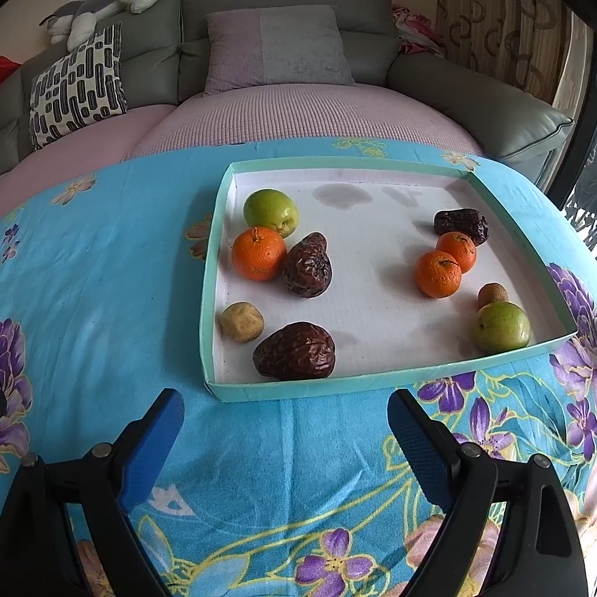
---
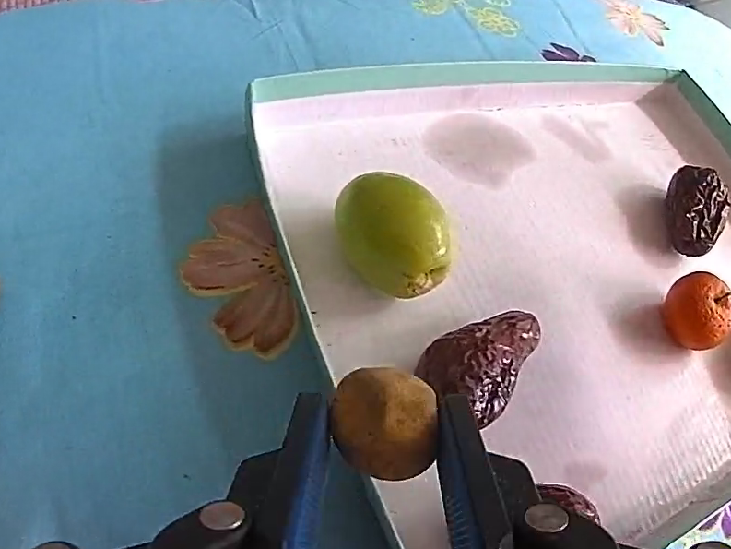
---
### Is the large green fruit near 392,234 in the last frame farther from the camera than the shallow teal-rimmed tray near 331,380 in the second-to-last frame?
Yes.

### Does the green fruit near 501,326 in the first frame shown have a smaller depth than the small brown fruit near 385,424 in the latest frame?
No.

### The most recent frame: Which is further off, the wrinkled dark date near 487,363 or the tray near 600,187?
tray

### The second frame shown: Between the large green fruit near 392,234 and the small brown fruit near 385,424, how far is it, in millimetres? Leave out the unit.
93

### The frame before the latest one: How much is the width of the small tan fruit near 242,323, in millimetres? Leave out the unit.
26

